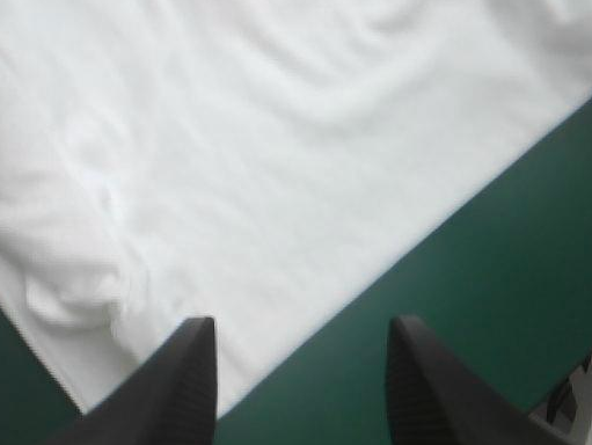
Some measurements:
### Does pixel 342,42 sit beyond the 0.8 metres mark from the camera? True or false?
False.

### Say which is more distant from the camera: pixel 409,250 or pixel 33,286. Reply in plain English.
It's pixel 409,250.

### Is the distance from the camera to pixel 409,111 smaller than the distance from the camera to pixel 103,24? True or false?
False.

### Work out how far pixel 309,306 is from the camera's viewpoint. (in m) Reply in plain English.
That's 0.338 metres.

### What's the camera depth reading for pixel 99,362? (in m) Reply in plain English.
Close to 0.299 metres.

